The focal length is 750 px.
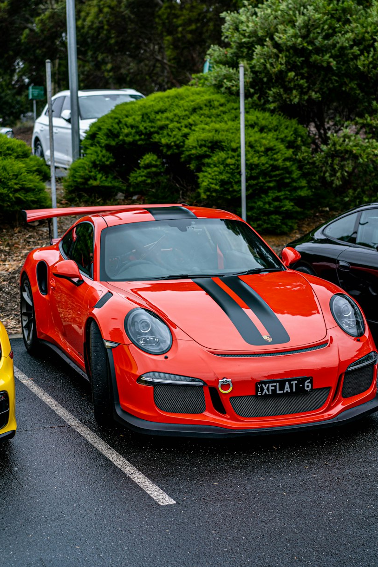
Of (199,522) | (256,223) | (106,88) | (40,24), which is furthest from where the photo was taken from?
(106,88)

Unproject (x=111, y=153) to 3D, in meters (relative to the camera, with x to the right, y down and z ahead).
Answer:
(-1.25, -2.10, 12.07)

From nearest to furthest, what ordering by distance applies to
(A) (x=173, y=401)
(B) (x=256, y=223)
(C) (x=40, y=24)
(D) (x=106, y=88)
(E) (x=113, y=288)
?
(A) (x=173, y=401) → (E) (x=113, y=288) → (B) (x=256, y=223) → (C) (x=40, y=24) → (D) (x=106, y=88)

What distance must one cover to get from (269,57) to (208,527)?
9.88 m

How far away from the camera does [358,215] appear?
24.0 ft

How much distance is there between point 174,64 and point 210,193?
2232 cm

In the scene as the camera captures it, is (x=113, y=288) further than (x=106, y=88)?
No

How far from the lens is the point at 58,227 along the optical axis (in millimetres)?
11819

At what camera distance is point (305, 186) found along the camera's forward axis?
1154 centimetres

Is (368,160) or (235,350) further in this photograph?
(368,160)

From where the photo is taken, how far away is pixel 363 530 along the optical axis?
11.9 ft

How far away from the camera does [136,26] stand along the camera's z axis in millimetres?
29339

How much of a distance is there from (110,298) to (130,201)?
295 inches

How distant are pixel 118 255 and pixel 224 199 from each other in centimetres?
577

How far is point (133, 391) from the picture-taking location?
4.56 m

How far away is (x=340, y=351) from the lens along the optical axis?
4677 millimetres

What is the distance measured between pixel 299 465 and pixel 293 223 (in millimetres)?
7324

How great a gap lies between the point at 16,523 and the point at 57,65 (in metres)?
30.5

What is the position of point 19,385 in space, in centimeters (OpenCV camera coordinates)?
(-141, 84, 621)

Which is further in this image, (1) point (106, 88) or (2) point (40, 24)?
(1) point (106, 88)

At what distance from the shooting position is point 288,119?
1223 cm

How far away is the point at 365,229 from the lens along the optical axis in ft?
23.4

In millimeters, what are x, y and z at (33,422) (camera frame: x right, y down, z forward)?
(-1101, 985, 5290)
